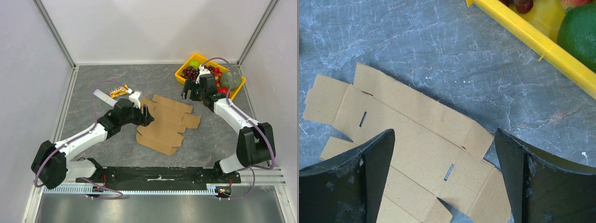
the green fruit at <579, 28> along-axis distance ahead of gripper = 10.0cm
the paper box at <419, 135> lateral displacement from the fingertips = 4.0cm left
the green fruit at <579, 28> left/right from fingers = 14.0cm right
the paper box at <419, 135> forward distance from tips along the approach axis = 7.6cm
